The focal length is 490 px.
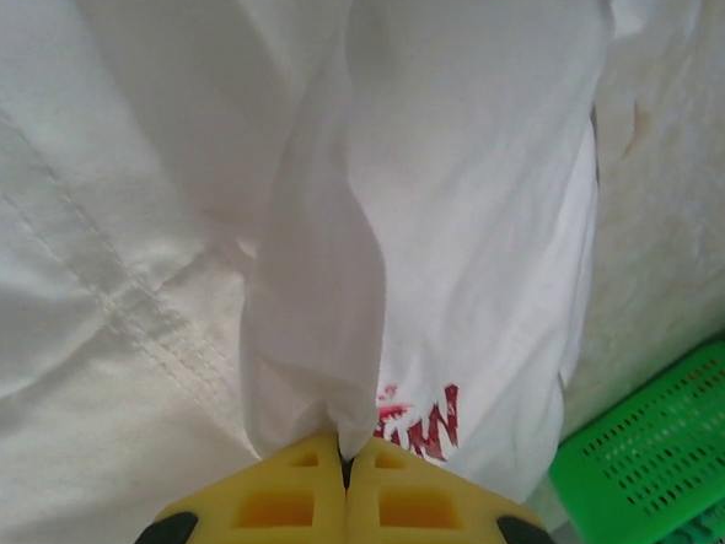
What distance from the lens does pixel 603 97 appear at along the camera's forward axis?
19.6 centimetres

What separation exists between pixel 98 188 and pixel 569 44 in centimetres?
16.2

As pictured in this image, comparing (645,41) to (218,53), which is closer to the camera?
(218,53)

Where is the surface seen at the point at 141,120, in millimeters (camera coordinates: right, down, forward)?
(-59, -40, 127)

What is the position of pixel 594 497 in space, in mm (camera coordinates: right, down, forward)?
(187, 183, 389)

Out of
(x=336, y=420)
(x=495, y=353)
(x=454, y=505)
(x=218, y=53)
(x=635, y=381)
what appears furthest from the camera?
(x=635, y=381)

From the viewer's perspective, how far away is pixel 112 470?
0.203 m

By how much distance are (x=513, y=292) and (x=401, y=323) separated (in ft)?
0.214

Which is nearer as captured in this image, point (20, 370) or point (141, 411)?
point (20, 370)

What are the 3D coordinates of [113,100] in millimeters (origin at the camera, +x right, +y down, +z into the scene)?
(-63, -44, 121)

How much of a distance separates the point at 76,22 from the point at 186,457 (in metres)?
0.182

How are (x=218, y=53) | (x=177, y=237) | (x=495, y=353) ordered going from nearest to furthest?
1. (x=218, y=53)
2. (x=177, y=237)
3. (x=495, y=353)

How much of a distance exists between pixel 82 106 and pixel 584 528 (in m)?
0.437

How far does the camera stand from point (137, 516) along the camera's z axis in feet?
0.754

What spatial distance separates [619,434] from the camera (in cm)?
41.1

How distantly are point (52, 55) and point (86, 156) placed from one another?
0.025 meters

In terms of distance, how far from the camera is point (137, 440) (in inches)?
7.79

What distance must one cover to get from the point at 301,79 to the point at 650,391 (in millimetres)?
421

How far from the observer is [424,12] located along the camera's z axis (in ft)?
0.471

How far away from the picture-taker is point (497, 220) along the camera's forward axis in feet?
0.688

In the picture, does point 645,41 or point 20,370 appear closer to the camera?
point 20,370

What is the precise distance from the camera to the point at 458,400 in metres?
0.282

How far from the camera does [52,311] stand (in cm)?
14.7
